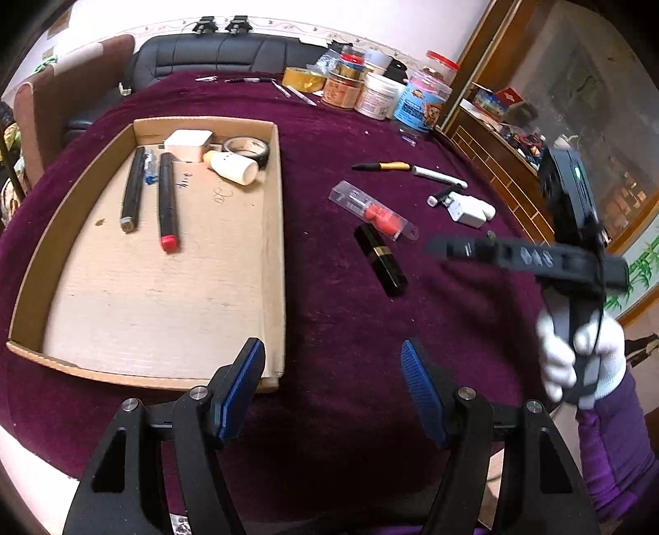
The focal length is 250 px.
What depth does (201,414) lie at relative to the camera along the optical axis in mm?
63

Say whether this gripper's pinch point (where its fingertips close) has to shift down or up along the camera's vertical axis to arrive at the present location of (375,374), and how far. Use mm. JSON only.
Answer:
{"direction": "down", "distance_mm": 37}

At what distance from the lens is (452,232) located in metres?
0.325

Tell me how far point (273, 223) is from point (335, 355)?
0.357ft

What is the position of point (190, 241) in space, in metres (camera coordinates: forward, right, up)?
(0.184, -0.115, 0.030)

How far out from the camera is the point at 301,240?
0.225 metres

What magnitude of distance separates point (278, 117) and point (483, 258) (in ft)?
1.296

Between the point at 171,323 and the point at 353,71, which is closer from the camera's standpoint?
the point at 171,323

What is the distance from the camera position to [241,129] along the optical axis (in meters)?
0.266

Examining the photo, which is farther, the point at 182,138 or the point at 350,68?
the point at 350,68

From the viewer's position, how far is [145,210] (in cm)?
18.3

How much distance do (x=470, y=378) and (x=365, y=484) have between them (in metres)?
0.137

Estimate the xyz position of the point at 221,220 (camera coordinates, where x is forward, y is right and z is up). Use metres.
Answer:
(0.206, -0.097, 0.051)

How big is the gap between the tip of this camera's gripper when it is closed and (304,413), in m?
0.055

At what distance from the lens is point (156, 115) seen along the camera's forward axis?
285mm

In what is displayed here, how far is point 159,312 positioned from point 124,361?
0.147 feet

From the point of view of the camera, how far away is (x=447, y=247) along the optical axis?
0.187 metres

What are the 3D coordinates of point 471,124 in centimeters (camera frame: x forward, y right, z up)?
(108.1, 80.5, 87.8)

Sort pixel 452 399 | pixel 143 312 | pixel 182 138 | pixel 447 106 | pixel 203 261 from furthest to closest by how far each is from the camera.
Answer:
pixel 447 106 > pixel 182 138 > pixel 203 261 > pixel 143 312 > pixel 452 399

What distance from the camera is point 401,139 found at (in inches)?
18.97

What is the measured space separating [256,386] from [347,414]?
3.31 inches

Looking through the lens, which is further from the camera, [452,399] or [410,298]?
[410,298]

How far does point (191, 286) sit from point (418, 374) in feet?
0.518

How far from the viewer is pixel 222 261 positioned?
0.185 m

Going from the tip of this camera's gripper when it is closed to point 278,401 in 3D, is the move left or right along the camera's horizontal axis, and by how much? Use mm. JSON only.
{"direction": "left", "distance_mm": 33}

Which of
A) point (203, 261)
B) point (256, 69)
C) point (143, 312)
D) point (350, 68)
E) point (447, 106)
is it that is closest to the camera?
point (143, 312)

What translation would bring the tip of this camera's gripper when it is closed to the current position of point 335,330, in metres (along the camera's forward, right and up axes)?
(0.054, 0.004, -0.005)
